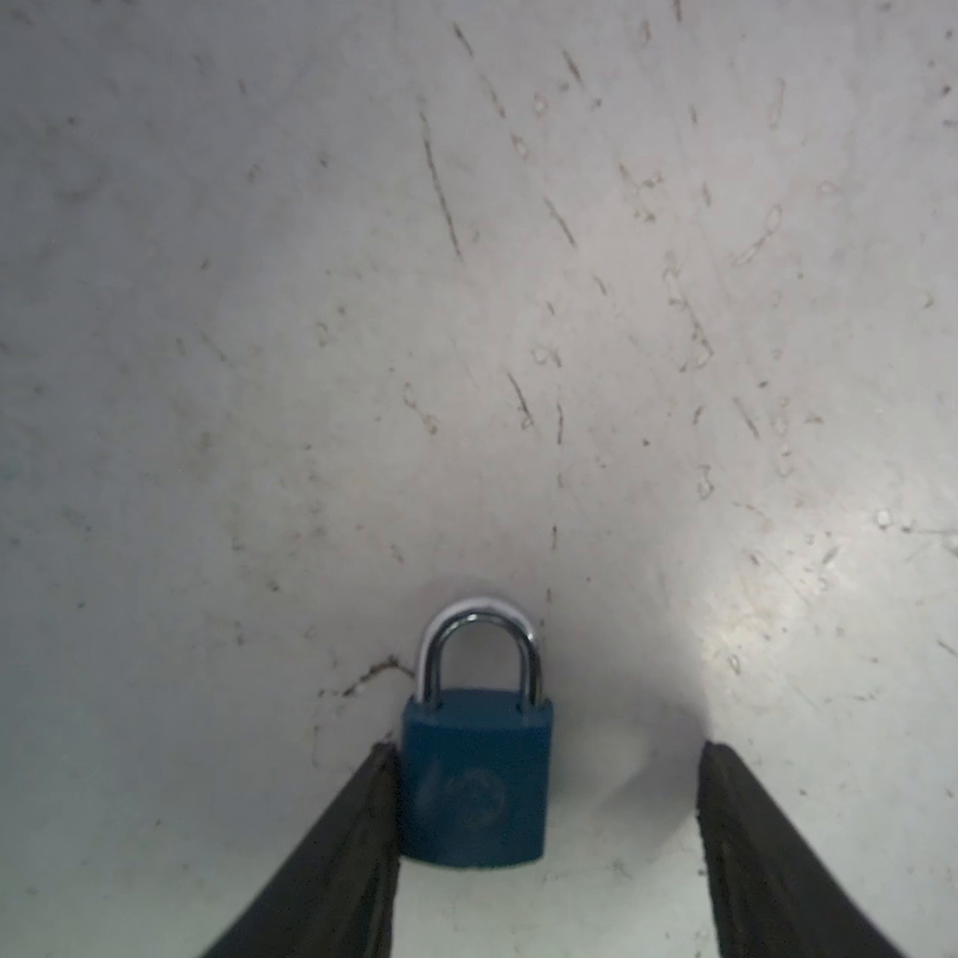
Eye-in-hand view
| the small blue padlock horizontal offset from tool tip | left by 13 millimeters |
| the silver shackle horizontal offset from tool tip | left by 14 millimeters |
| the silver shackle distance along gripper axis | 12 millimeters |
